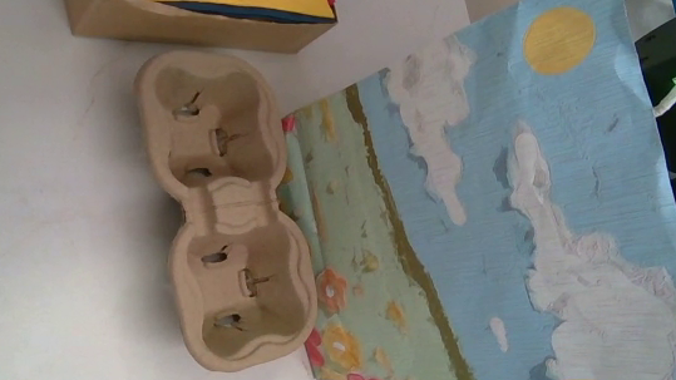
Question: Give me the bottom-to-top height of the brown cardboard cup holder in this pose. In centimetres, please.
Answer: 5.2 cm

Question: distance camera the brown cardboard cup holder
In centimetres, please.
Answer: 36.8 cm

